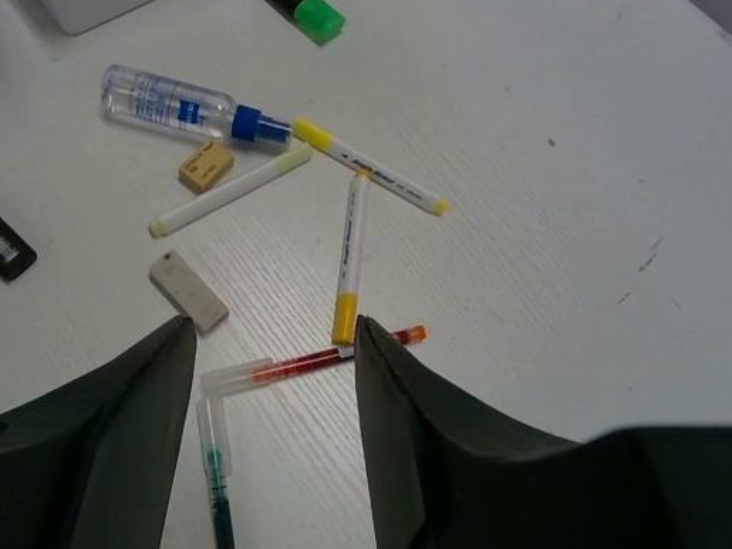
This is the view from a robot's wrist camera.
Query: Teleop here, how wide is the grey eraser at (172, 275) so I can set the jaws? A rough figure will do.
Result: It measures about 2 centimetres.
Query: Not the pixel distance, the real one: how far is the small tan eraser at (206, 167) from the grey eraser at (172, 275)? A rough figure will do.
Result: approx 8 centimetres
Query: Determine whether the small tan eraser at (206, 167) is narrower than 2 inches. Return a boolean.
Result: True
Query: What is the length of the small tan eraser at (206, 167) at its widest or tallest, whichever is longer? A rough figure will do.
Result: About 4 centimetres.
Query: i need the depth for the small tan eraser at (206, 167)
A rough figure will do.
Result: Roughly 37 centimetres from the viewpoint.
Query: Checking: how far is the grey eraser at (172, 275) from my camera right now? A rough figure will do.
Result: Somewhere near 34 centimetres.
